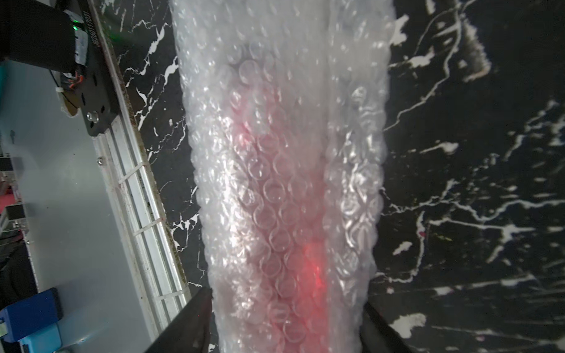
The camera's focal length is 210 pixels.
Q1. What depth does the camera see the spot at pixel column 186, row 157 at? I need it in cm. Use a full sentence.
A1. Looking through the camera, the spot at pixel column 186, row 157 is about 18.9 cm away.

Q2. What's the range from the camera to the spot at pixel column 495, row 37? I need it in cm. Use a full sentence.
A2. The spot at pixel column 495, row 37 has a depth from the camera of 9.2 cm.

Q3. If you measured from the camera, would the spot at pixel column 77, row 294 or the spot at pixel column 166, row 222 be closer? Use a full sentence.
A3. Between the spot at pixel column 77, row 294 and the spot at pixel column 166, row 222, the one closer to the camera is the spot at pixel column 166, row 222.

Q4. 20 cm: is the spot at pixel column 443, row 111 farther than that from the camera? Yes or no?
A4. No.

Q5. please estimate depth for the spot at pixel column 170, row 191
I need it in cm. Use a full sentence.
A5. The picture puts the spot at pixel column 170, row 191 at a depth of 20.5 cm.

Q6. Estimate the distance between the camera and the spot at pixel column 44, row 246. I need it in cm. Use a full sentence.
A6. The distance between the lens and the spot at pixel column 44, row 246 is 41.8 cm.

